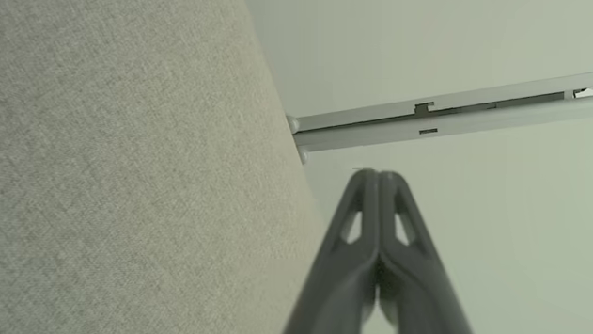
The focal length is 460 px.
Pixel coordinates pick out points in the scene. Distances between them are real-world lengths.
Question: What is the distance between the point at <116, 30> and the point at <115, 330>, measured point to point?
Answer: 146 millimeters

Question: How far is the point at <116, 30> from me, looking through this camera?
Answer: 245 millimeters

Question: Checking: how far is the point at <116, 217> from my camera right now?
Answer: 230 millimeters

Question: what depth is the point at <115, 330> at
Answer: 223 millimeters

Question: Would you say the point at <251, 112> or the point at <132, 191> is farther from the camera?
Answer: the point at <251, 112>

